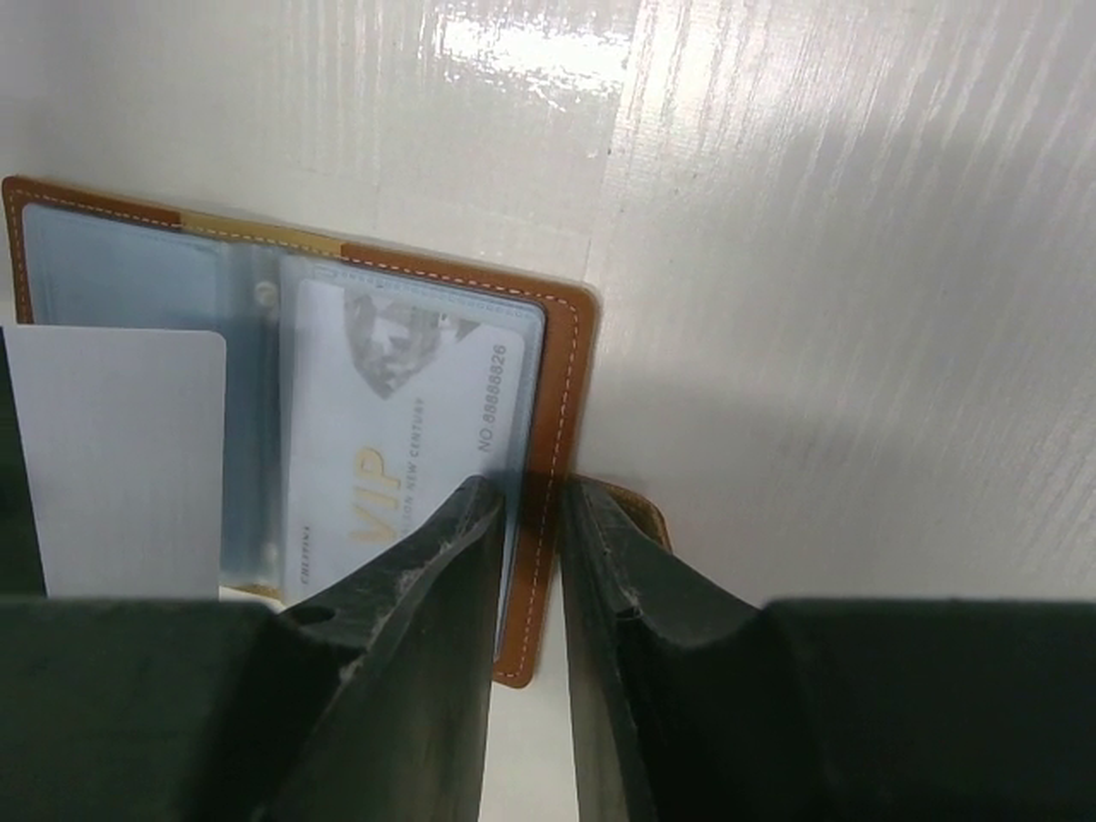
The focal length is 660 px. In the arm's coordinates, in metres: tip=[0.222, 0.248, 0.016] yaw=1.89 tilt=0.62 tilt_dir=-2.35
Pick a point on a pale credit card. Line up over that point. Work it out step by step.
Pale credit card: pixel (408, 381)
Where the gripper would land: (547, 479)
Offset right in the picture ~ -0.029 m
Offset up in the picture ~ 0.022 m
Picture right, in the arm's axes = (cos(yaw), sin(yaw)) = (cos(1.89), sin(1.89)) = (-0.314, 0.949)
Picture up, in the arm's axes = (-sin(yaw), cos(yaw)) = (-0.949, -0.314)
Move = offset right * picture right + offset up * picture up = -0.029 * (-0.314, 0.949) + 0.022 * (-0.949, -0.314) = (-0.012, -0.034) m
New position = tip + move = (0.222, 0.248) + (-0.012, -0.034) = (0.210, 0.214) m
Distance to move = sqrt((-0.012)**2 + (-0.034)**2) = 0.036 m
Lined up before the move (within 0.02 m)? 0.036 >= 0.02, so no
